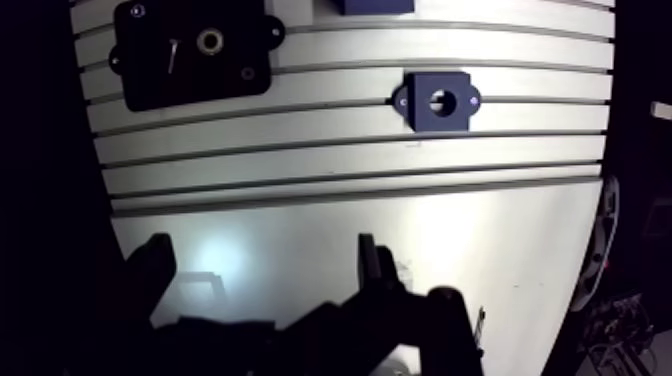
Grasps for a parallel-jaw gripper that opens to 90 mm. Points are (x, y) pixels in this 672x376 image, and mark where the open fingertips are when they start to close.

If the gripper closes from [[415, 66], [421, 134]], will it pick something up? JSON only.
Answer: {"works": true}

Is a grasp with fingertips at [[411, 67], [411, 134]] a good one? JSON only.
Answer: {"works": true}

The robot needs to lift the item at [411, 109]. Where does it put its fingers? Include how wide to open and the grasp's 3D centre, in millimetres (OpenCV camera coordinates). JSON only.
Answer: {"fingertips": [[416, 66], [424, 133]], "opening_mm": 89, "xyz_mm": [114, -126, 472]}

